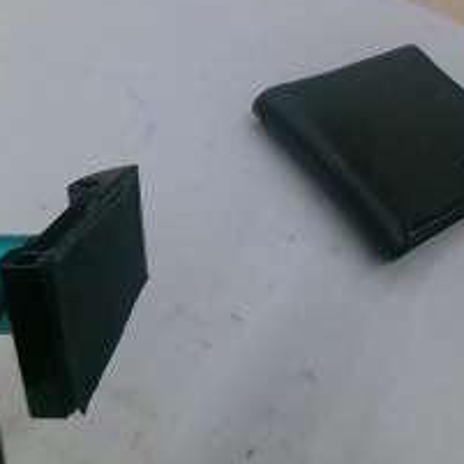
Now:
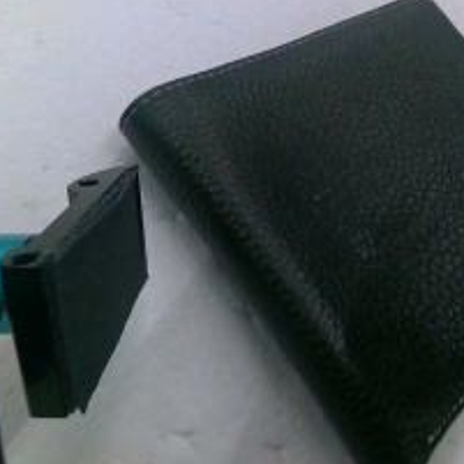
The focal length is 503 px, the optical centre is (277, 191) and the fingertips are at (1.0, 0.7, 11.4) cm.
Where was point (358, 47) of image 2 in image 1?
[376, 71]
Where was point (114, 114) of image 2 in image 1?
[246, 106]
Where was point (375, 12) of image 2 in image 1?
[384, 54]
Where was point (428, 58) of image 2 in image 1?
[416, 77]
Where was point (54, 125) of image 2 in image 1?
[217, 110]
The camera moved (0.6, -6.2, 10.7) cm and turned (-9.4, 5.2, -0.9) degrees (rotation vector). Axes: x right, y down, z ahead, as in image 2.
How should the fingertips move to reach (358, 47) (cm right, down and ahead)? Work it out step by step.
Match in image 1: (376, 71)
Lens distortion: small
Corrected for the turn = (376, 71) rotated by (9.4, -5.2, 0.9) degrees = (336, -17)
Parallax in y = -17 − 47 = -64 px
Pixels from centre = -17 − 191 = -208 px
Depth = (focal length × move down − pixels from centre × move ahead) / parallax = (503 × (-6.2) − (-208) × 10.7) / (-64) = (-3118.6 − (-2225.6)) / (-64) = -893 / (-64) = 14.0 cm
Right of the camera = (x − centre x) × depth / focal length = (358 − 277) × 14.0 / 503 = 2.3 cm
Down from the camera = (y − centre y) × depth / focal length = (47 − 191) × 14.0 / 503 = -4.0 cm
Offset = (right, down, depth) − fingertips = (2.3, -4.0, 14.0) − (1.0, 0.7, 11.4) = (1.3, -4.7, 2.6) cm
If I closed now, would that point be between the fingertips? no
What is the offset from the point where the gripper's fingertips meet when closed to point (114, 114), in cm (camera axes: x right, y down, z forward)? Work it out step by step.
Match in image 1: (246, 106)
Lens distortion: small
Corrected for the turn = (246, 106) rotated by (9.4, -5.2, 0.9) degrees = (199, 16)
Parallax in y = 16 − 114 = -98 px
Pixels from centre = 16 − 191 = -175 px
Depth = (focal length × move down − pixels from centre × move ahead) / parallax = (503 × (-6.2) − (-175) × 10.7) / (-98) = (-3118.6 − (-1872.5)) / (-98) = -1246.1 / (-98) = 12.7 cm
Right of the camera = (x − centre x) × depth / focal length = (114 − 277) × 12.7 / 503 = -4.1 cm
Down from the camera = (y − centre y) × depth / focal length = (114 − 191) × 12.7 / 503 = -1.9 cm
Offset = (right, down, depth) − fingertips = (-4.1, -1.9, 12.7) − (1.0, 0.7, 11.4) = (-5.1, -2.6, 1.3) cm
If I closed now, would that point be between the fingertips? no
